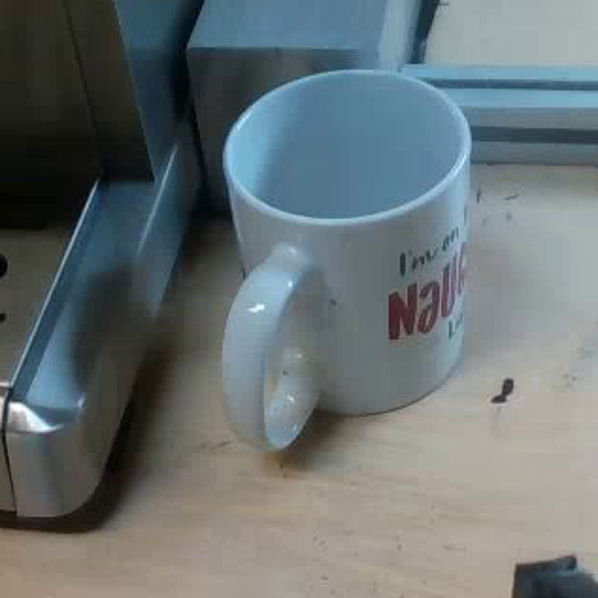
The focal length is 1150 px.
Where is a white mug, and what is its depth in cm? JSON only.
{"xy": [363, 240], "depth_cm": 36.0}
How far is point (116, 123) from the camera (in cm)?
43.1
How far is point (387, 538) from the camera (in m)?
0.391
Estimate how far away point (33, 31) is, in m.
0.408
